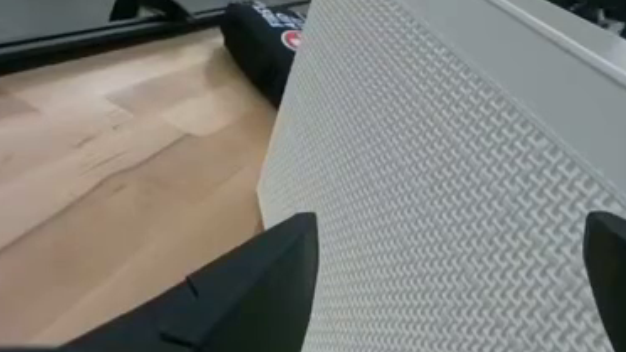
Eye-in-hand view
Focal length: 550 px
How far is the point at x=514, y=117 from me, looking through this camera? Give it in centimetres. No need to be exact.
16 centimetres.

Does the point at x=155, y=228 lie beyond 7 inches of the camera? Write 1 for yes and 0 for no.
1

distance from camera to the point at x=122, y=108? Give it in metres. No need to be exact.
0.48 metres.

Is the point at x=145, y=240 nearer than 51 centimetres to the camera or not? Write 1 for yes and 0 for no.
1

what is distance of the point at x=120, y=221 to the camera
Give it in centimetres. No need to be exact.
36 centimetres.

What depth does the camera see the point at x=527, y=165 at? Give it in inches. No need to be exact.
6 inches.

